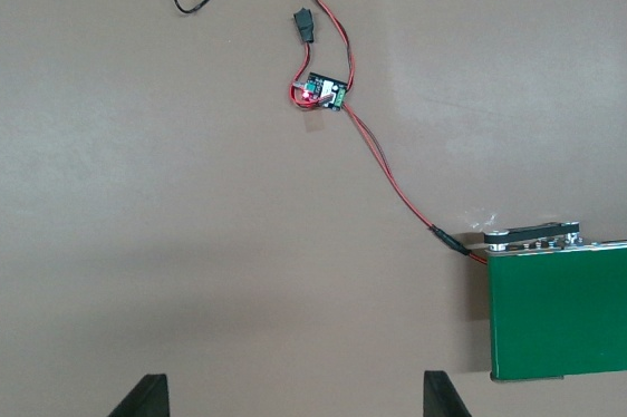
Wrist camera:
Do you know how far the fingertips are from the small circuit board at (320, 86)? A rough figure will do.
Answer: About 43 cm straight-line.
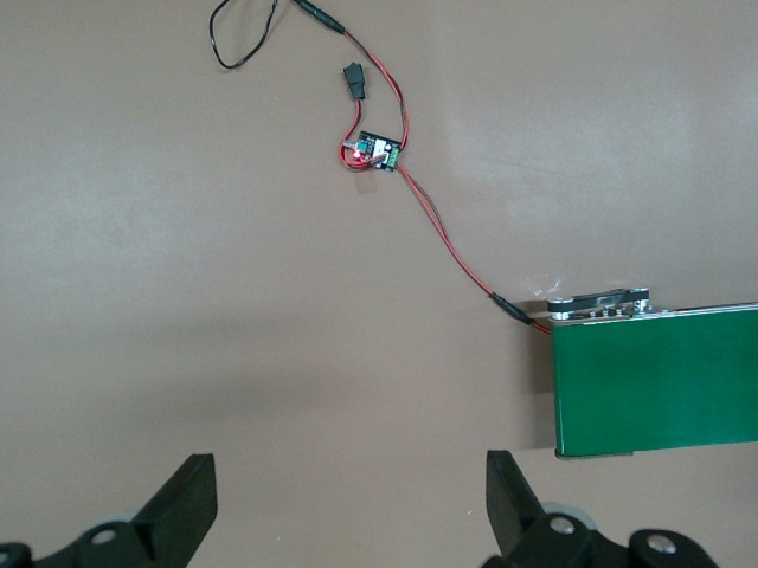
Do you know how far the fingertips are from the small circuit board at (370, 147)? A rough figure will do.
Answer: About 42 cm straight-line.
